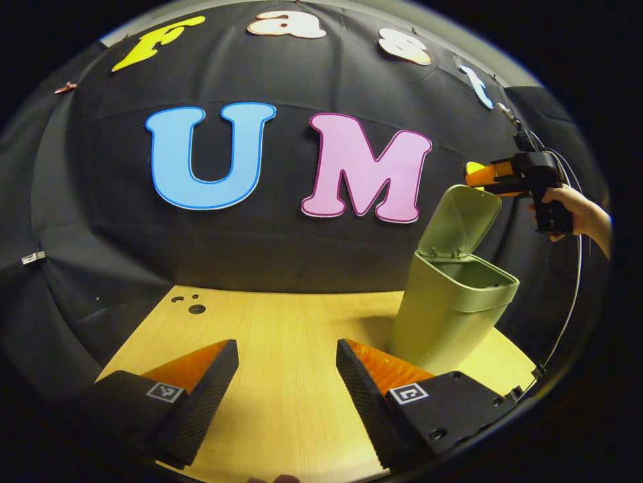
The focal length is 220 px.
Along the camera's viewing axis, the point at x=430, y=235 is 16.7 inches out.
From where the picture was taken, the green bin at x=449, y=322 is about 11.8 inches away.
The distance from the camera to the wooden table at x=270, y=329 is 20.2 inches.
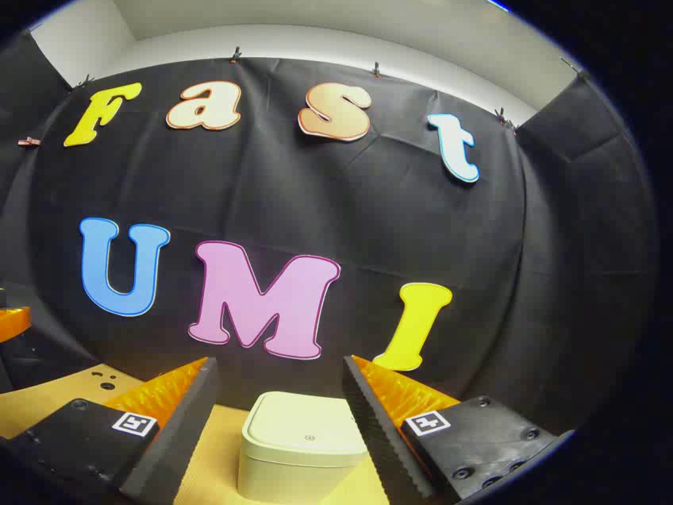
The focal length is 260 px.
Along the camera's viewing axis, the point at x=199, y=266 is 21.5 inches out.
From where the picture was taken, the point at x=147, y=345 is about 21.3 inches away.
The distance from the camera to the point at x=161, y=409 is 2.7 inches.
